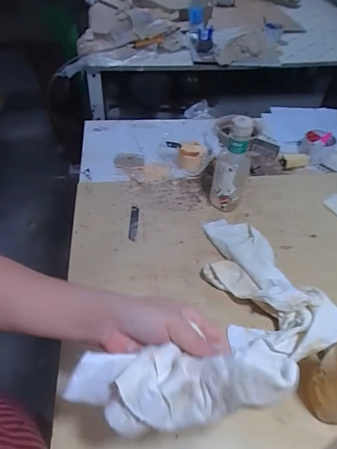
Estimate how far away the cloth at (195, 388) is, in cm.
30.8
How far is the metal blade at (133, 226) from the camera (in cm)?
70.9
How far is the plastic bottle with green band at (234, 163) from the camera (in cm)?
69.3
